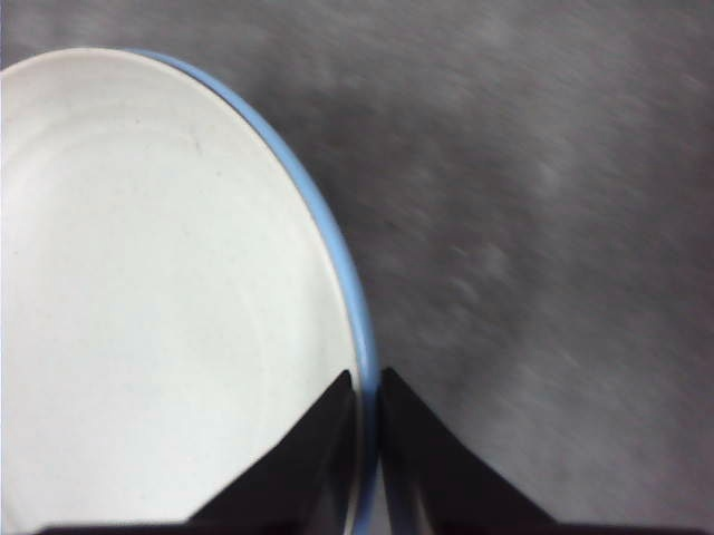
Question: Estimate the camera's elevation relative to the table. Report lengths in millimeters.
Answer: 228 mm.

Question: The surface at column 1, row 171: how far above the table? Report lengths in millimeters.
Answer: 103 mm.

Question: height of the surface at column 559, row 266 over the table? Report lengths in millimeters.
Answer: 0 mm.

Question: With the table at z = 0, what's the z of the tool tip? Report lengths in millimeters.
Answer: 106 mm.

